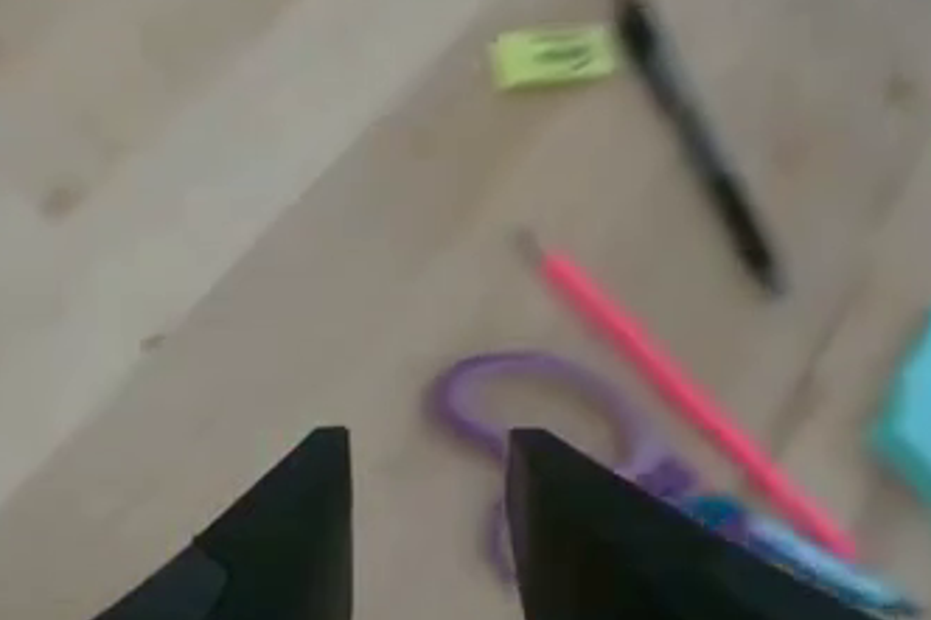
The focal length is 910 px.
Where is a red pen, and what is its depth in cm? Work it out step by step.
Location: (668, 394)
Endpoints: (542, 253), (851, 563)
Span in the image = √((851 − 542)² + (563 − 253)²) = 438 px
Real span ≈ 16.4 cm
Distance from the camera = focal length × real span ÷ span in the image = 910 × 16.4 ÷ 438 = 34.1 cm
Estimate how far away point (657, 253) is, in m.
0.342
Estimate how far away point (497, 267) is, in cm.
31.7
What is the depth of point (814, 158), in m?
0.384
